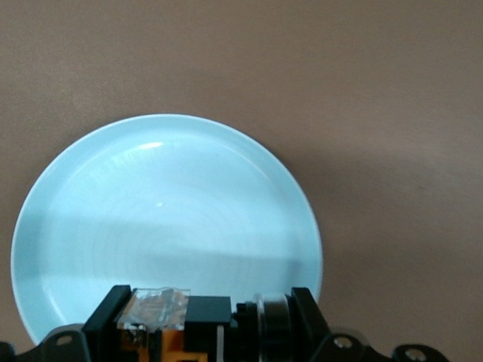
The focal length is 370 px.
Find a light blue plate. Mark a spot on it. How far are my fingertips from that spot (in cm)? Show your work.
Where the fingertips would meet: pixel (210, 313), depth ≈ 16.4 cm
Light blue plate: pixel (158, 200), depth ≈ 22.4 cm
Forward = object depth - fingertip depth = 22.4 - 16.4 = 6.0 cm
Right of the fingertips ≈ -3.6 cm
Down from the fingertips ≈ -4.7 cm
Straight-line distance = sqrt(forward^2 + right^2 + down^2) = sqrt(6.0^2 + (-3.6)^2 + (-4.7)^2) = 8.4 cm
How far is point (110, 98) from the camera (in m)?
0.22
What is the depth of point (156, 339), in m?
0.12
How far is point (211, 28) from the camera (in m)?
0.22
